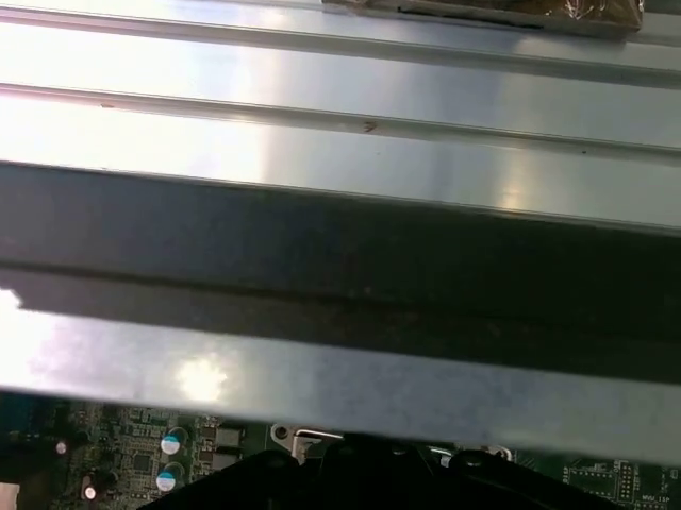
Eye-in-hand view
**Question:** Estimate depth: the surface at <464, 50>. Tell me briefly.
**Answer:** I'd say 21.8 centimeters.

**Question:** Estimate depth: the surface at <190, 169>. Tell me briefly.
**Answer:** I'd say 21.8 centimeters.

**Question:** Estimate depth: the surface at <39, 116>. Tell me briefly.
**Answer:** I'd say 21.8 centimeters.

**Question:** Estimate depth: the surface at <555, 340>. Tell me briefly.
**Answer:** I'd say 13.3 centimeters.

